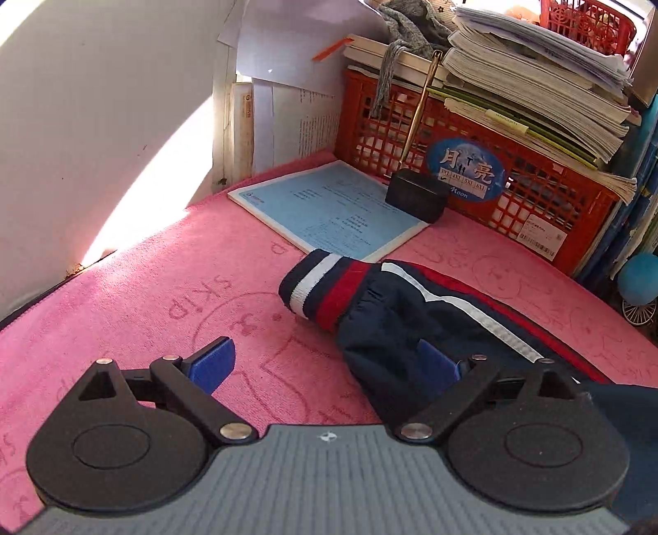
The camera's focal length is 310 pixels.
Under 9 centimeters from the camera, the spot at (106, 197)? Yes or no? no
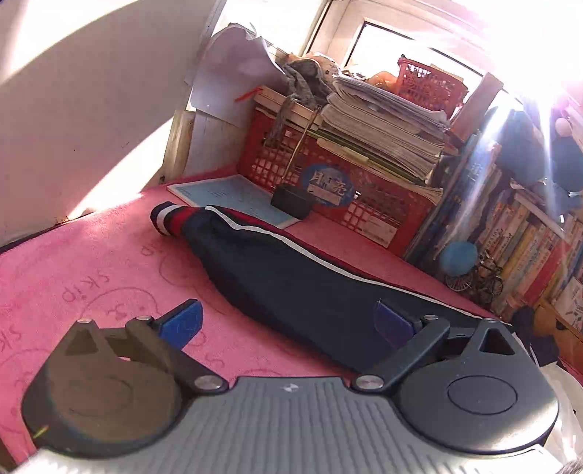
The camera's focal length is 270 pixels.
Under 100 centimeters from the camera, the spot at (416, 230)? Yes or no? yes
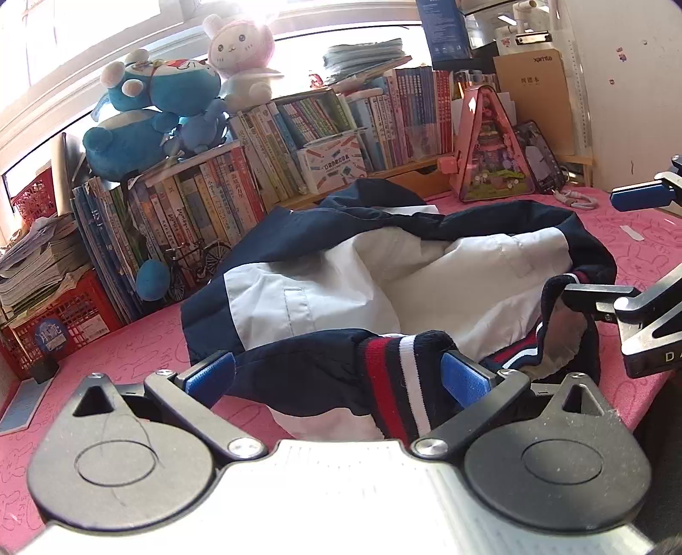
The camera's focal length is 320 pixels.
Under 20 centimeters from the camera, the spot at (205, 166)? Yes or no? no
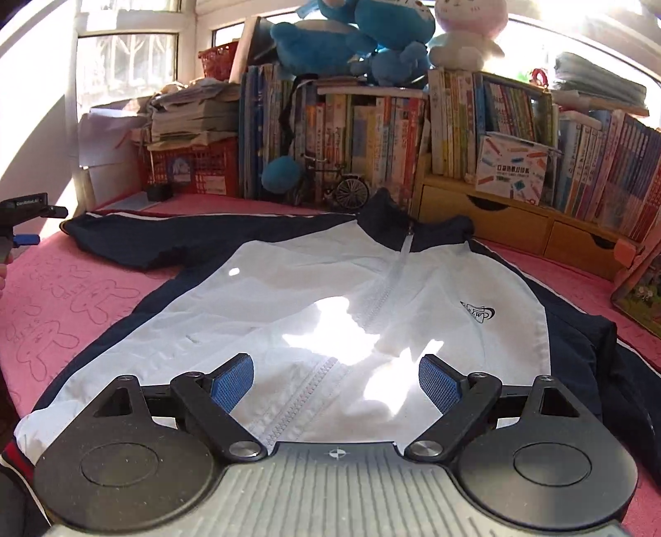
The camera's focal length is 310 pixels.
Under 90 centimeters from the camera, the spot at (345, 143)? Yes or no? yes
